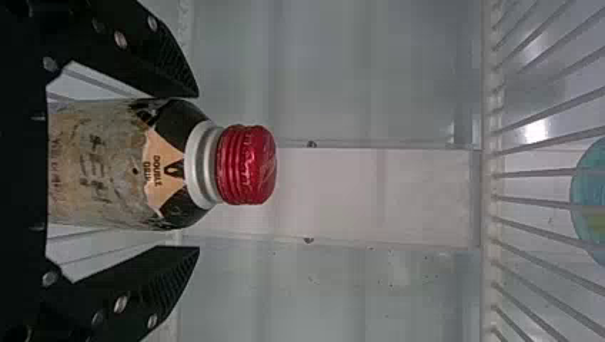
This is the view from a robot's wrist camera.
Is pixel <32, 180> further back in the scene than pixel <283, 274>? Format: JSON
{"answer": false}
Compare pixel <96, 134> with pixel <267, 23>: which one is closer to the camera? Format: JSON
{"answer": "pixel <96, 134>"}
Tell me the distance between pixel <32, 180> and pixel <96, 134>. Report lengths in cm. Format: JSON
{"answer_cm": 6.4}
Estimate how far from the lens pixel <448, 180> is. Report lengths in cm. Format: JSON
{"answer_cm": 26.5}
how far away is pixel <465, 312> from the camera in this shot
Report lengths in cm. Format: JSON
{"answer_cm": 26.6}
Along the viewing direction, how far away is pixel <124, 134>? Report lengths in cm. Format: JSON
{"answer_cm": 13.3}
